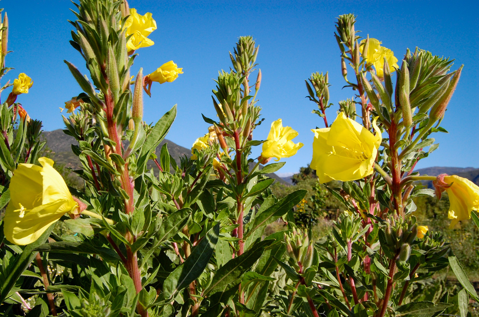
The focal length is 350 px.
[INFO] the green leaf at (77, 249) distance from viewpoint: 27 centimeters.
